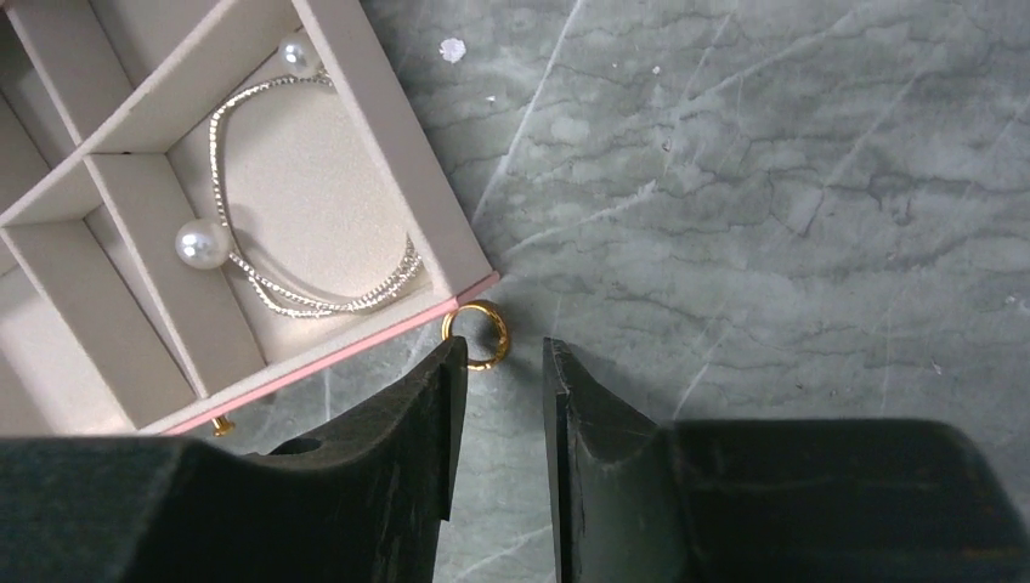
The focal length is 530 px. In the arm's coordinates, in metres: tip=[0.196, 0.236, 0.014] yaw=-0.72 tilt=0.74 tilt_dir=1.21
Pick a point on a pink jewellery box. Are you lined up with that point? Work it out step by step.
Pink jewellery box: pixel (145, 343)
Spot straight below the gripper: (512, 347)
Error right in the picture ~ -0.134 m
Error up in the picture ~ -0.007 m
Picture right, in the arm's axes = (cos(yaw), sin(yaw)) = (cos(-0.72), sin(-0.72)) = (0.752, -0.659)
Picture up, in the arm's axes = (-sin(yaw), cos(yaw)) = (0.659, 0.752)
Move = error right * picture right + error up * picture up = -0.134 * (0.752, -0.659) + (-0.007) * (0.659, 0.752) = (-0.105, 0.083) m
Goal = tip + move = (0.196, 0.236) + (-0.105, 0.083) = (0.091, 0.319) m
Distance to move = sqrt((-0.105)**2 + 0.083**2) = 0.134 m
Lined up (within 0.02 m)? 0.134 >= 0.02, so no
